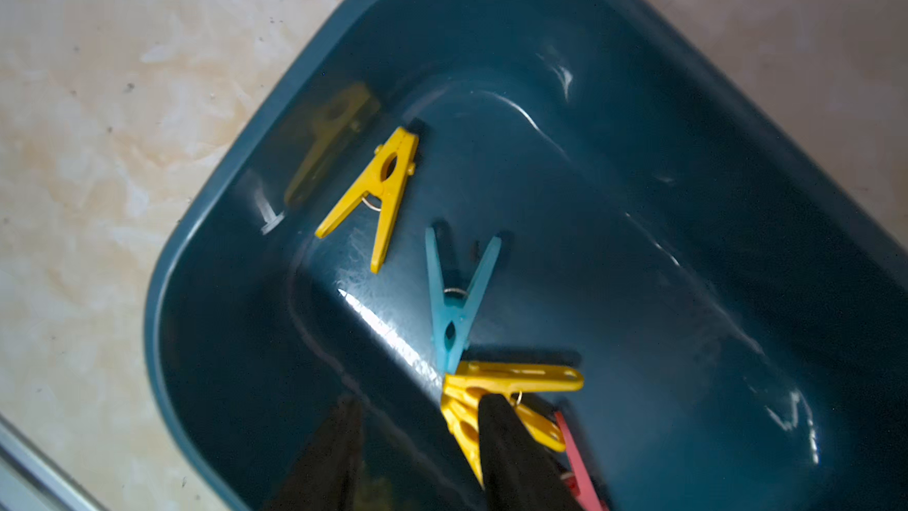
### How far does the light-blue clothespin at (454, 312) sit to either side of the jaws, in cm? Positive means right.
1.6

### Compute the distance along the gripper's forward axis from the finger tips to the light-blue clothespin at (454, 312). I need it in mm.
52

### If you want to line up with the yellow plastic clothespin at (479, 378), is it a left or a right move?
right

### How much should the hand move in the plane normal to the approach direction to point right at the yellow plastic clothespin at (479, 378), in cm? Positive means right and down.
(2.7, 3.0)

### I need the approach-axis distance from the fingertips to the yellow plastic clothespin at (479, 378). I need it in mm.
42

